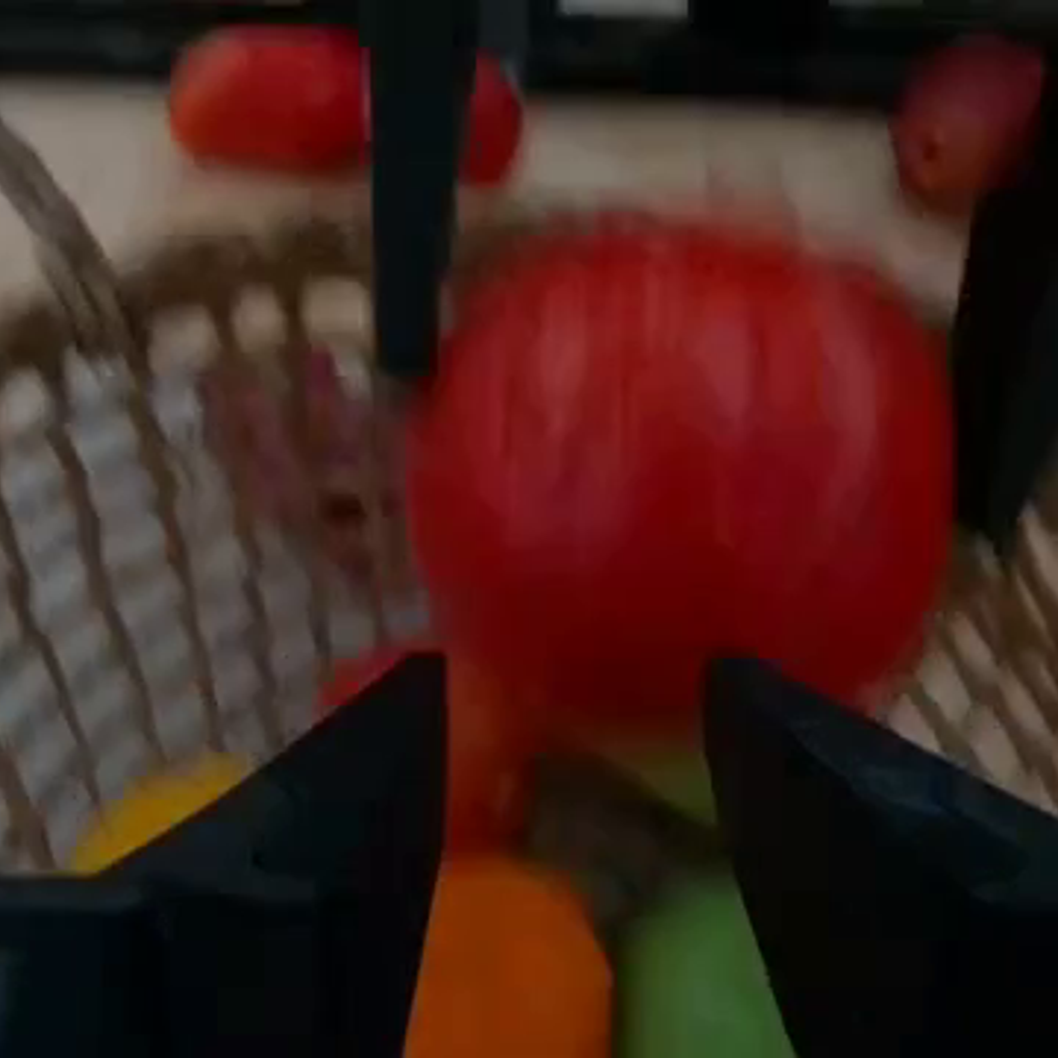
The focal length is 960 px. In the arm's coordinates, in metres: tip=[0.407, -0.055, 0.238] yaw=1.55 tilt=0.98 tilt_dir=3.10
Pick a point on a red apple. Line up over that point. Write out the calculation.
Red apple: at (677, 468)
Where the gripper would land: (533, 1000)
Gap right in the picture ~ 0.010 m
Gap up in the picture ~ 0.027 m
Picture right, in the arm's axes = (cos(yaw), sin(yaw)) = (cos(1.55), sin(1.55)) = (0.021, 1.000)
Picture up, in the arm's axes = (-sin(yaw), cos(yaw)) = (-1.000, 0.021)
Move = gap right * picture right + gap up * picture up = 0.010 * (0.021, 1.000) + 0.027 * (-1.000, 0.021) = (-0.027, 0.011) m
Target = tip + move = (0.407, -0.055) + (-0.027, 0.011) = (0.380, -0.044) m
Distance to move = sqrt((-0.027)**2 + 0.011**2) = 0.029 m
Lined up to begin with (within 0.02 m)? 0.029 >= 0.02, so no
